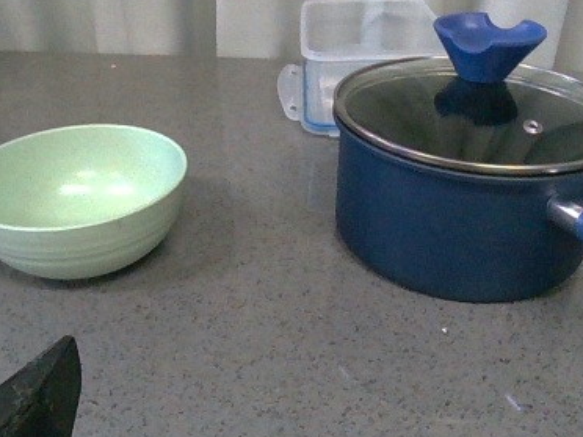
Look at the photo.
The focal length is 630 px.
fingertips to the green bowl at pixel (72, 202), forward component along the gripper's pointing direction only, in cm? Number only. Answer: 29.3
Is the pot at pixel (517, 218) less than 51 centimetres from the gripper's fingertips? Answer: Yes.
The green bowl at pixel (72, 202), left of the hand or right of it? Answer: left
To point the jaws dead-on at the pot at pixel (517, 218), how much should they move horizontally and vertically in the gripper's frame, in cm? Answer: right by 11.4 and down by 8.9
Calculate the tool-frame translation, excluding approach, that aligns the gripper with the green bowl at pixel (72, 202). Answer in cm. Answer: left by 14.5 and down by 13.5
